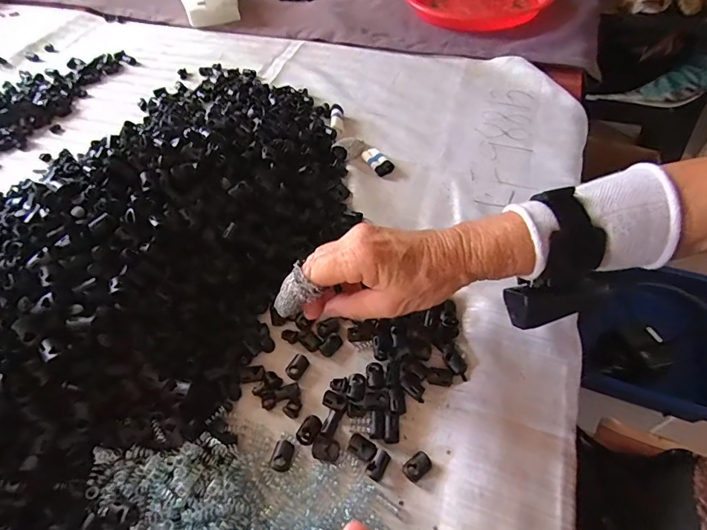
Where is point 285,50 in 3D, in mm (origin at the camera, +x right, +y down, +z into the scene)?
(-110, -346, 663)

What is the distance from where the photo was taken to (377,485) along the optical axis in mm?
293

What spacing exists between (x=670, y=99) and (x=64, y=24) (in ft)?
3.587

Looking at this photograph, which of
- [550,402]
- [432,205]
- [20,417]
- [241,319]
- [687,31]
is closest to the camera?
[20,417]

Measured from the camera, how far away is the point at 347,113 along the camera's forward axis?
1.825ft

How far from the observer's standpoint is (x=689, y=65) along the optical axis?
660 millimetres

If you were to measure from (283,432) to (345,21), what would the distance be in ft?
2.114

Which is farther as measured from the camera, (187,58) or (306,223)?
(187,58)

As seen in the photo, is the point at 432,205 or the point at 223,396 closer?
the point at 223,396

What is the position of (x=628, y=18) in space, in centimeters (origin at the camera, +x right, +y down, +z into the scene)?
(42.7, -38.3, 64.3)

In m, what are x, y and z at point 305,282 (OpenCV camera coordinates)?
(-0.033, 0.012, 0.283)

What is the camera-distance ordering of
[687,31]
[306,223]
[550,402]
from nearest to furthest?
[550,402]
[306,223]
[687,31]

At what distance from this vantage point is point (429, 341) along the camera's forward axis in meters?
0.355

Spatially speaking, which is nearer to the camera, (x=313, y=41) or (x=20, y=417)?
(x=20, y=417)

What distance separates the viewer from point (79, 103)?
23.87 inches

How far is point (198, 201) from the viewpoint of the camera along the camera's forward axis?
37.2 cm

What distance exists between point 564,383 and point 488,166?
0.253m

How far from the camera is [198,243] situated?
0.354 meters

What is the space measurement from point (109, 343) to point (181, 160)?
0.562 feet

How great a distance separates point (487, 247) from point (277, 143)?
263 millimetres

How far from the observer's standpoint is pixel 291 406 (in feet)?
1.068

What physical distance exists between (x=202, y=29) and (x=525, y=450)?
2.616ft

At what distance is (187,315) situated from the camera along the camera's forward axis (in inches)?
13.30
